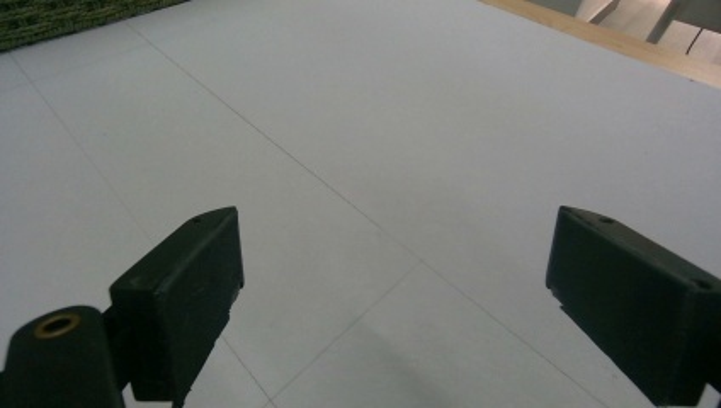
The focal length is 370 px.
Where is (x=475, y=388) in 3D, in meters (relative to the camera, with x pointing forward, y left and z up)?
(0.152, -0.048, -0.077)

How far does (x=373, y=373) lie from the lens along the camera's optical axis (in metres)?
0.156

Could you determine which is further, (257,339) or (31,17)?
(31,17)

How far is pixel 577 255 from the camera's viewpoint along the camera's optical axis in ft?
0.277

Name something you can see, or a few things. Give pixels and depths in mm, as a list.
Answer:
- white tabletop [408,128]: 259 mm

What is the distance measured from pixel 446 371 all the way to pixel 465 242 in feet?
0.227

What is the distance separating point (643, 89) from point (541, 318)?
0.241 m

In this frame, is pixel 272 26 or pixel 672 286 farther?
pixel 272 26

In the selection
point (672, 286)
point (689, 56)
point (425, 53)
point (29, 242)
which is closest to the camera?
point (672, 286)

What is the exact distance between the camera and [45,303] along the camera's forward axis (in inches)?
6.67

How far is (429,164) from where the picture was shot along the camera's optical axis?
238mm

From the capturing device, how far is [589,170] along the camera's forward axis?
237mm

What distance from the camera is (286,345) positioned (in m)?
0.162

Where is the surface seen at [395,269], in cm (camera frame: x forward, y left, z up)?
(18.8, -1.8, -3.4)

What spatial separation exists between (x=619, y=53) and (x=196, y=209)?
382 mm

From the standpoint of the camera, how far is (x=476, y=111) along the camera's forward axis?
27.4 cm

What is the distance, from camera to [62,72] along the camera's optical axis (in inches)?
11.33

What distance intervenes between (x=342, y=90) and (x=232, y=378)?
8.31 inches
